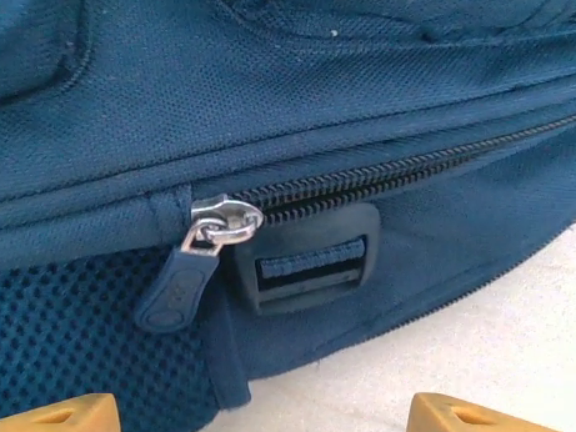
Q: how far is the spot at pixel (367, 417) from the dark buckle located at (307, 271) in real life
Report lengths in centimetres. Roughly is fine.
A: 7 cm
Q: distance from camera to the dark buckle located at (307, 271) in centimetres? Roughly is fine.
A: 11 cm
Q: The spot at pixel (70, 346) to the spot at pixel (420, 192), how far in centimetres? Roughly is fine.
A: 9 cm
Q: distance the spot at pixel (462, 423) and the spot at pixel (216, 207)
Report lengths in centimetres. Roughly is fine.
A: 5 cm
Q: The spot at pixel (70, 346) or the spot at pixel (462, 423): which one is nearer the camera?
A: the spot at pixel (462, 423)
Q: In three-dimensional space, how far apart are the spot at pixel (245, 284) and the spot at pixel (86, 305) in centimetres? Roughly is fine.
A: 4 cm
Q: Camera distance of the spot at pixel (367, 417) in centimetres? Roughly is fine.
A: 16 cm
